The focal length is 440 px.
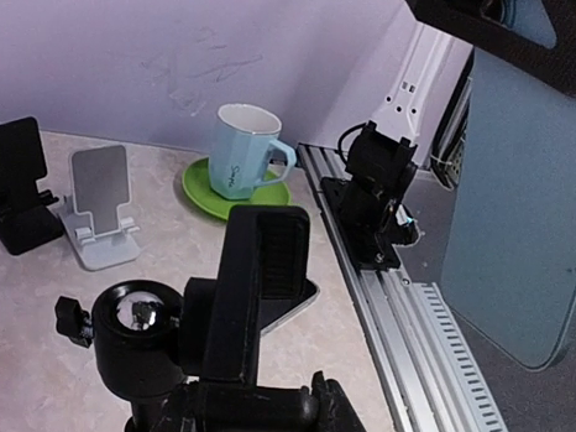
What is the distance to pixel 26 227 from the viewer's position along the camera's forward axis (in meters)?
0.421

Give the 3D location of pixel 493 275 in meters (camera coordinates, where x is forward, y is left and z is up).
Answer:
(0.143, -0.073, -0.022)

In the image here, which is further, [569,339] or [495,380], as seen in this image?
[495,380]

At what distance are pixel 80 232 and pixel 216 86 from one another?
37.5 cm

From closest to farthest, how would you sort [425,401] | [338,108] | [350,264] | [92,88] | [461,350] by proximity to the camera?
[425,401] → [461,350] → [350,264] → [92,88] → [338,108]

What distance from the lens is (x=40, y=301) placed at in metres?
0.366

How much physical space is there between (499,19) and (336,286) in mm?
409

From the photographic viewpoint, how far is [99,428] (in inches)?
11.60

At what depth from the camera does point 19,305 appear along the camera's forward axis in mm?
354

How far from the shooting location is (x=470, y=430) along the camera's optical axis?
0.386 metres

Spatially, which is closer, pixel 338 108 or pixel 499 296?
pixel 499 296

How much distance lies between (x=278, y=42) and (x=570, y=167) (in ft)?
2.043

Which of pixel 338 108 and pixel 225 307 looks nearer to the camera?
pixel 225 307

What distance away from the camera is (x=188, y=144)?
747 millimetres

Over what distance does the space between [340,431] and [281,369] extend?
0.338 meters

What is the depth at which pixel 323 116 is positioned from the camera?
30.23 inches

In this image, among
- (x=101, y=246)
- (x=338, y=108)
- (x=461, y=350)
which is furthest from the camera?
(x=338, y=108)

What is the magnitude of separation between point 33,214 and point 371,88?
0.583m

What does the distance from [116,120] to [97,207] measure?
327 millimetres

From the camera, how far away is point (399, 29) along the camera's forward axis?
68.7cm

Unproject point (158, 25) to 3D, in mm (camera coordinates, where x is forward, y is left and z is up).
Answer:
(608, 196, 293)

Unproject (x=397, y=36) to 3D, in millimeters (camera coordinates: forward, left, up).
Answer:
(695, -193, 304)

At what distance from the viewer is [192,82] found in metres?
0.680
